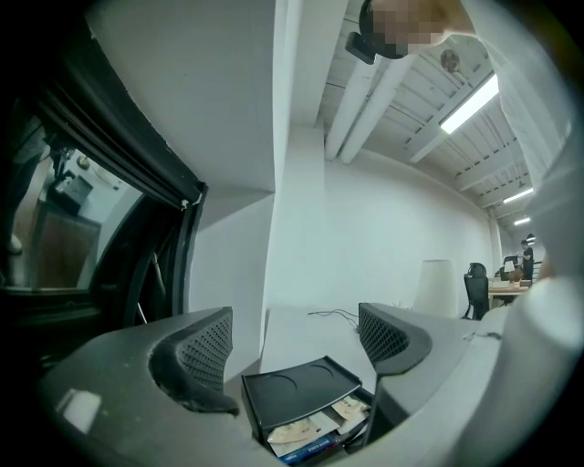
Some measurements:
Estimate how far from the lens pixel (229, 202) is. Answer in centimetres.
From the lens, pixel (229, 202) is about 48.3 cm away.

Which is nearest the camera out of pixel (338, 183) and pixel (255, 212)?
In the depth comparison of pixel (338, 183) and pixel (255, 212), the closer one is pixel (255, 212).

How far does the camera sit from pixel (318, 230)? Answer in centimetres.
From the viewpoint of this photo, pixel (318, 230) is 112.1 cm away.

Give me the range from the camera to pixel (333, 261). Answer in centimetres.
In this image, the depth of pixel (333, 261) is roughly 123.8 cm.

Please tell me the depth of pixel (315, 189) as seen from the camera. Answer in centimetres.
The z-distance from the camera to pixel (315, 189) is 118.7 cm.

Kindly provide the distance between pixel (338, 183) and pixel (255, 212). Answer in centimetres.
The direct distance between pixel (338, 183) and pixel (255, 212) works out to 123.8 cm.

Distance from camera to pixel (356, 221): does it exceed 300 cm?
no

